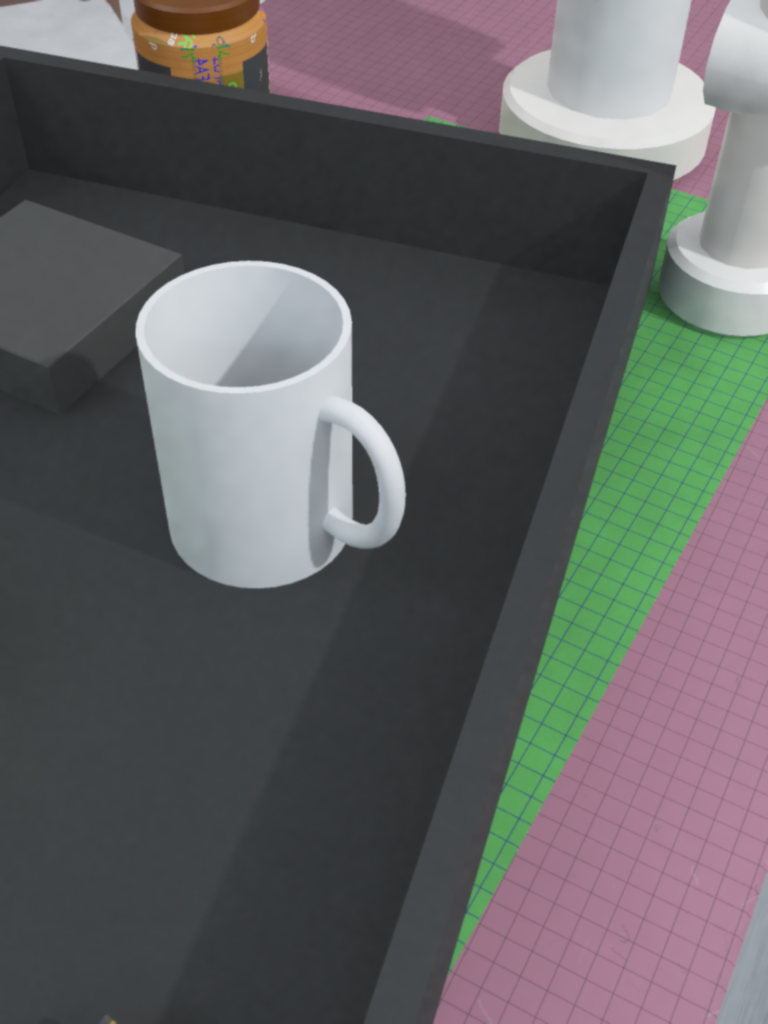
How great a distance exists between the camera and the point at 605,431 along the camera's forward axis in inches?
21.75

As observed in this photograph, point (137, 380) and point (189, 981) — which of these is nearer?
point (189, 981)

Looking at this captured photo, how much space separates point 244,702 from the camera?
1.504ft

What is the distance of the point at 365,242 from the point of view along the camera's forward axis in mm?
679

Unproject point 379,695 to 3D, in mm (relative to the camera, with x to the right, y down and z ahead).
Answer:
(-2, 72, 462)

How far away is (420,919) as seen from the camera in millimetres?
324

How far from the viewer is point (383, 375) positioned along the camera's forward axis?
59.7 centimetres

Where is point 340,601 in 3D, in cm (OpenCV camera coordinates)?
(-1.8, 3.8, 49.4)

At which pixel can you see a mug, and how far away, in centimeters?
(264, 442), 43.8 centimeters

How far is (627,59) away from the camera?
2.269ft

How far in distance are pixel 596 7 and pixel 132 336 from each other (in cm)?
33.1

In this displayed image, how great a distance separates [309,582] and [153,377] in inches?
4.62

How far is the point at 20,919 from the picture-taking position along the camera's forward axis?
0.397 m

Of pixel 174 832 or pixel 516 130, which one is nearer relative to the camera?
pixel 174 832

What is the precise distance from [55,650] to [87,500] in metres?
0.085

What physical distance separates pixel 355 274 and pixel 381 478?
0.247 metres

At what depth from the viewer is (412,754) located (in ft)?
1.455

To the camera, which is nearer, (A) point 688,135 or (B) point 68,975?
(B) point 68,975
